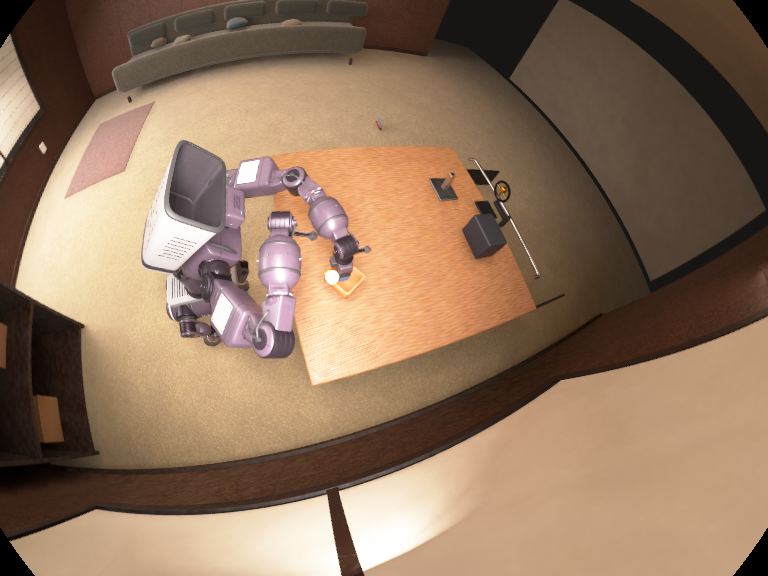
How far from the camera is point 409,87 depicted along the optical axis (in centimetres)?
352.6

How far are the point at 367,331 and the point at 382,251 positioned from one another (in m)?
0.40

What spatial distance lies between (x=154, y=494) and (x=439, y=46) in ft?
29.42

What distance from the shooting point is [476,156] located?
3.13 m

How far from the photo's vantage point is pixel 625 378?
1.897 ft

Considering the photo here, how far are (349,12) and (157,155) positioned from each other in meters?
3.85

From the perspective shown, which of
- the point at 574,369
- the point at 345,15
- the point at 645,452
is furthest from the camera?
the point at 345,15

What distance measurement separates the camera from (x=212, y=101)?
2522mm

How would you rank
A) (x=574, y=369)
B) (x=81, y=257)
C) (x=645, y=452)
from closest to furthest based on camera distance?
(x=645, y=452) → (x=574, y=369) → (x=81, y=257)

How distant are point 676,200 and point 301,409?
21.006 feet

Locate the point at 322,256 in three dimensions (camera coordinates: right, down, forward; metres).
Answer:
(-0.284, -0.146, 1.234)

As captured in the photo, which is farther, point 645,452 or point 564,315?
point 564,315

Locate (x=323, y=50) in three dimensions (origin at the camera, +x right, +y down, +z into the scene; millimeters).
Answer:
(-948, -3722, 3057)

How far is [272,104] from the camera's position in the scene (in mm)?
2682

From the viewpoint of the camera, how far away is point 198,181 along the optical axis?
818 mm

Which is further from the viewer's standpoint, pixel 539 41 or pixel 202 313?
pixel 539 41

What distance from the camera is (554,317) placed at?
8.086 feet

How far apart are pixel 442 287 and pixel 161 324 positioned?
6.551 feet

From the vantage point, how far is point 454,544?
0.28 m

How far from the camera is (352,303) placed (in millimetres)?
1186

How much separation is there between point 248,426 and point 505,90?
24.248 ft

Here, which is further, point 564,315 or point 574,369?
point 564,315

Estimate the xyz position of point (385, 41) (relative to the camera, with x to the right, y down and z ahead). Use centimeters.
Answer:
(3.0, -496.2, 390.7)
